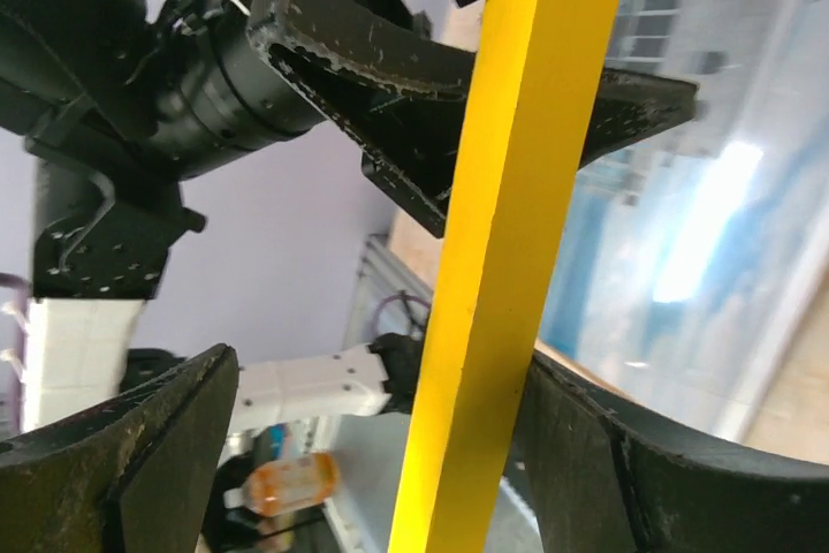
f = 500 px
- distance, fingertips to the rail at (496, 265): 0.053 metres
